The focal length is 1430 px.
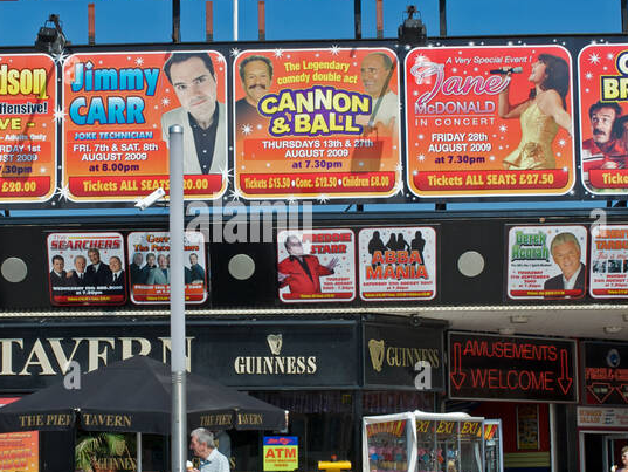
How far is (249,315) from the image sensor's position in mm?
24445

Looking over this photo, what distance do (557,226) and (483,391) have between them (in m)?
4.52

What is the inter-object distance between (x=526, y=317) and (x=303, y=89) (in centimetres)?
591

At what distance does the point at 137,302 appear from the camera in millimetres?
24551

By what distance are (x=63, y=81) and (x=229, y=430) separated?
6669 millimetres

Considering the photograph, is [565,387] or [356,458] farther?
[565,387]

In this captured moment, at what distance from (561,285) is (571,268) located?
0.33m

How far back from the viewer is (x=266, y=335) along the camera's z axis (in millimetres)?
24401

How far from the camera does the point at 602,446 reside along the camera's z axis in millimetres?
30127

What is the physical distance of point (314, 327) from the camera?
24.4 m

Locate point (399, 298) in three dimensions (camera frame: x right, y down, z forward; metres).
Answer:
(1.46, 1.07, 24.59)

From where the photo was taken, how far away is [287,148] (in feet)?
79.2

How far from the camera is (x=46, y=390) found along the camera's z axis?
1870cm

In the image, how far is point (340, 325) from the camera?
24.4 meters

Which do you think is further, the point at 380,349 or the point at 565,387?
the point at 565,387

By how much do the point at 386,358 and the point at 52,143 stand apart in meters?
6.83

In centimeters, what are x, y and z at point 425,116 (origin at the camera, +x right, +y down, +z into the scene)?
(187, -201, 2432)

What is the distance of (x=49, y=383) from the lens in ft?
80.1

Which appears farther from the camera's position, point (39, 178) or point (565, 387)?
point (565, 387)

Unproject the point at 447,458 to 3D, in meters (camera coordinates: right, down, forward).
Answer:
(2.36, 3.94, 25.31)

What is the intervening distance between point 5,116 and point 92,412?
26.2ft
